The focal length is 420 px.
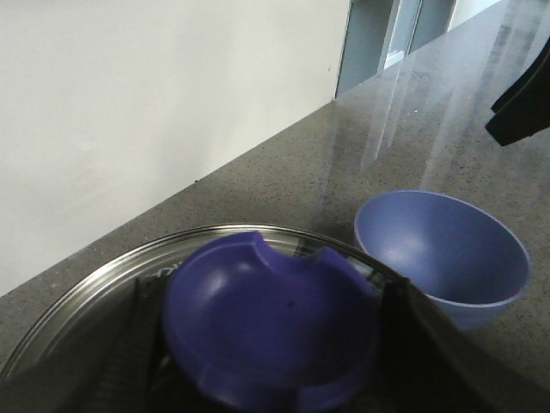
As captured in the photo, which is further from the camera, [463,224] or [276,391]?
[463,224]

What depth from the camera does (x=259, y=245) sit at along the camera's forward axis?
141 millimetres

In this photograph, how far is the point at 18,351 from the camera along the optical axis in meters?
0.158

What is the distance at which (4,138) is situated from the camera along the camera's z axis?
0.315m

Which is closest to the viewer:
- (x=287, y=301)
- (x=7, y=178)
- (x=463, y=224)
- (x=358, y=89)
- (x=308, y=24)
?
(x=287, y=301)

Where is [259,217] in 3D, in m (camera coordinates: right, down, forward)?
(-0.018, 0.031, 0.478)

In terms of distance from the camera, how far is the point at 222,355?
0.376 feet

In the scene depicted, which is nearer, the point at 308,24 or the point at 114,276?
the point at 114,276

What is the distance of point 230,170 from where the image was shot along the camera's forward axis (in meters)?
0.548

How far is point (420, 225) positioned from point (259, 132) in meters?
0.284

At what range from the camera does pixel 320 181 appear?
0.548m

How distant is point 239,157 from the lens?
576 millimetres

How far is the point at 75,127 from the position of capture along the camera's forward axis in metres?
0.362

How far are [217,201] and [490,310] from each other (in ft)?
0.976

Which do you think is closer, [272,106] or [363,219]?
[363,219]

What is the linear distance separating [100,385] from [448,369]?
0.194 feet

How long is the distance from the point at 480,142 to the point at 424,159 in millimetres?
128

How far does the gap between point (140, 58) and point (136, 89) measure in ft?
0.096

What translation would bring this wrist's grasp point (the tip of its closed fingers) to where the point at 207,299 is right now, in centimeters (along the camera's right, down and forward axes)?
(-2.0, 0.0, 1.0)

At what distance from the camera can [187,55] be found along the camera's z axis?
1.451ft

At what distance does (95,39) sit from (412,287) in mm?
335

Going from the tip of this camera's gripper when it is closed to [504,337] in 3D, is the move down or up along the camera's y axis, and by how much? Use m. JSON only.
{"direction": "down", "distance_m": 0.095}

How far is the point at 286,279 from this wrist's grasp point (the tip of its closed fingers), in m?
0.021

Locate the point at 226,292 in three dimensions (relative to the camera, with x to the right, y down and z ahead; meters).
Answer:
(-0.015, 0.032, 0.131)

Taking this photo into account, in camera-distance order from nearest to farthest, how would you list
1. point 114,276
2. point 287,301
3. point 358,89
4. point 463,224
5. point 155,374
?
point 155,374
point 287,301
point 114,276
point 463,224
point 358,89

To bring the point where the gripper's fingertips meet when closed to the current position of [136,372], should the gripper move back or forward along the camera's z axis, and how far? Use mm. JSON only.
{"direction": "back", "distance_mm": 27}

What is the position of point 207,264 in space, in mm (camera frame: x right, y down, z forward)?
(-21, 23, 132)
